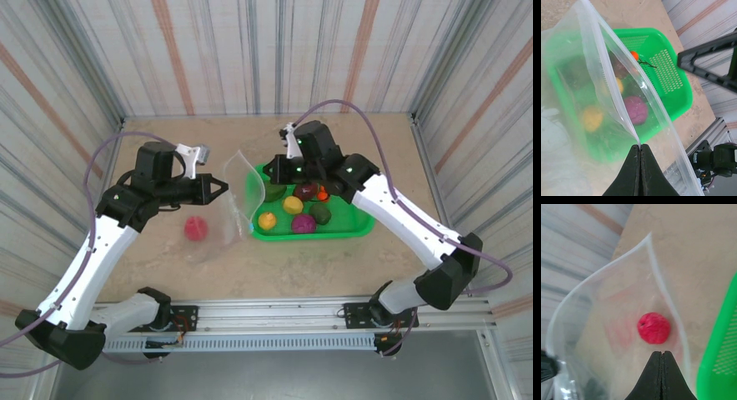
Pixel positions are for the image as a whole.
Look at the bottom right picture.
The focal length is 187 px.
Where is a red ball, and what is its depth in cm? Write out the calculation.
Location: (653, 327)
Opposite edges: (637, 328), (670, 328)
Size in the image = 670 - 637 = 33 px
Physical size: about 7.5 cm
Depth = focal length * physical size / size in the image = 187 * 7.5 / 33 = 42.5 cm
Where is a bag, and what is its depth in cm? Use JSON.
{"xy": [594, 328], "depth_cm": 61.0}
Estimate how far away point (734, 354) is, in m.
0.303
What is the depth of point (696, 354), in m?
0.384
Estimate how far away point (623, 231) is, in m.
0.661
